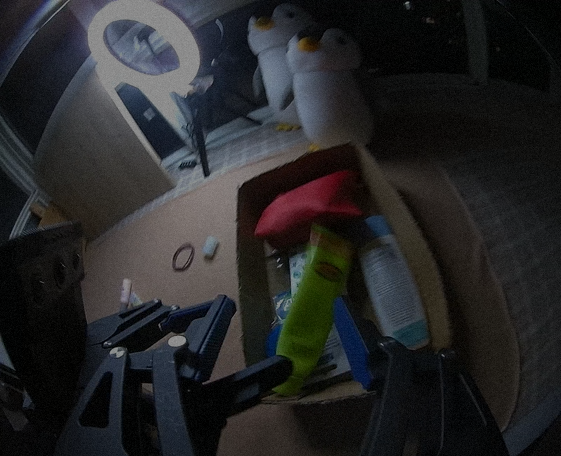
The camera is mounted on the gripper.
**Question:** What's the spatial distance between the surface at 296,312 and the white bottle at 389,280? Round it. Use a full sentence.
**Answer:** The 3D distance between the surface at 296,312 and the white bottle at 389,280 comes to 0.09 metres.

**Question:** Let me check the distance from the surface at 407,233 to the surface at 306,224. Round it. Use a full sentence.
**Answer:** Measured point to point, the surface at 407,233 and the surface at 306,224 are 0.10 metres apart.

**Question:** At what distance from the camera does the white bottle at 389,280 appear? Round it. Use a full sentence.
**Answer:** The white bottle at 389,280 has a depth from the camera of 0.18 metres.

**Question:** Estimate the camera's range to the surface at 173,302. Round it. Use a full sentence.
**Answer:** From where the picture was taken, the surface at 173,302 is about 0.31 metres away.

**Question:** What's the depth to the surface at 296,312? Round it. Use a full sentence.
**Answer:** Measured from the camera, the surface at 296,312 is 0.17 metres away.

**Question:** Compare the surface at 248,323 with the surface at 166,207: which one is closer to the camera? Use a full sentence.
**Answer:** For the surface at 248,323 versus the surface at 166,207, closer to the camera is the surface at 248,323.

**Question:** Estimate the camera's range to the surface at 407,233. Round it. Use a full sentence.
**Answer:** The estimated depth of the surface at 407,233 from the camera is 0.18 metres.

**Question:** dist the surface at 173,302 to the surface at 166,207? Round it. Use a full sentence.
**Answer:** Measured in 3D, the distance from the surface at 173,302 to the surface at 166,207 is 0.26 metres.

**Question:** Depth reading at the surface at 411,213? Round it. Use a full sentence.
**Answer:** From the lens, the surface at 411,213 is about 0.23 metres away.

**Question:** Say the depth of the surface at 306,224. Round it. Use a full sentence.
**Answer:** By my estimate, the surface at 306,224 is 0.21 metres from the camera.

